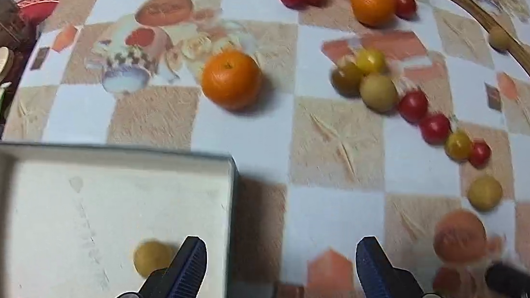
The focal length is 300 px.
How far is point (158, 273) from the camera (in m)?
0.09
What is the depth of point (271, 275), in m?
0.18
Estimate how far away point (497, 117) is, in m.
0.22
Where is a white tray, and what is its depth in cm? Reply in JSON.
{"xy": [59, 219], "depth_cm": 16.8}
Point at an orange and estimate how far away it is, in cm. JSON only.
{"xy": [230, 79], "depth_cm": 17.5}
